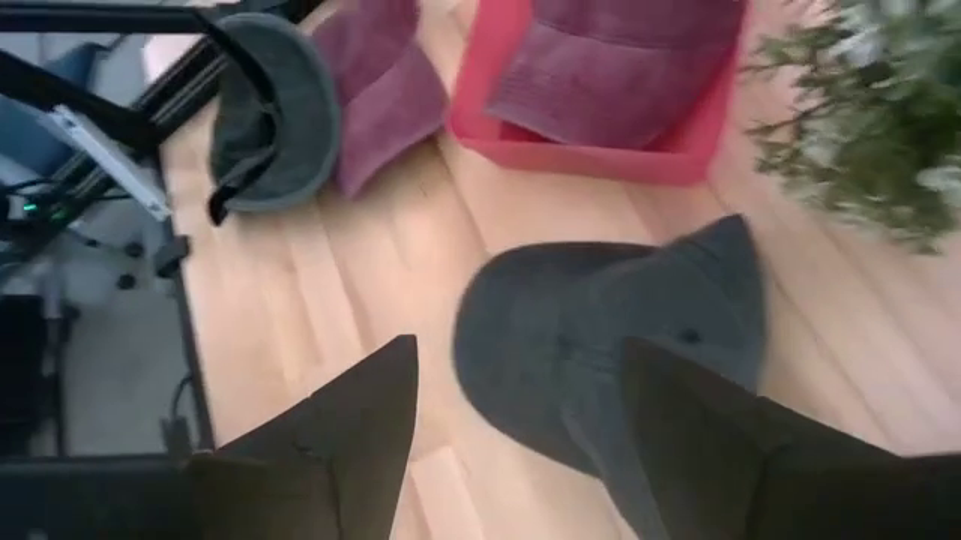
Prompt: Which direction, right or left, is a sideways-moving arm going if it passes over the stitched brim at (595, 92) before the maroon hat at (392, 95)?
Response: Left.

Prompt: Counting pixel rows from the top of the image, which of the stitched brim or the dark hat at (562, 297) has the higher row index?
Response: The dark hat.

Prompt: Which way would a fan aimed from the maroon hat at (392, 95) at the dark hat at (562, 297) push the air, left or right as seen by the camera?
Response: Right.

